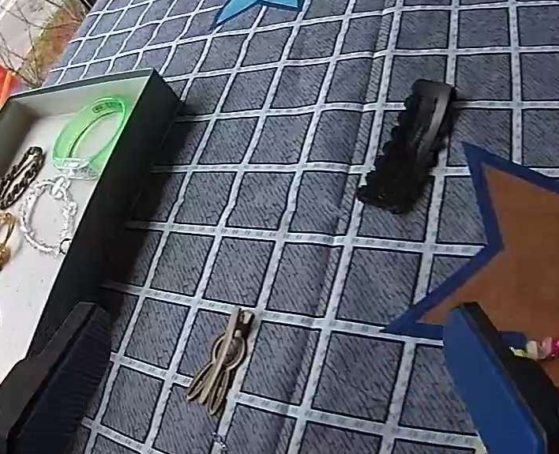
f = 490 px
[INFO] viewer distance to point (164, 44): 0.40 meters
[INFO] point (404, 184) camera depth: 0.24 meters
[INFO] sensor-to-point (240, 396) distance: 0.22 meters
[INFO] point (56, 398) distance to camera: 0.08 meters
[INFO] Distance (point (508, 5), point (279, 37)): 0.17 meters
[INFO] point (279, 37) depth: 0.34 meters
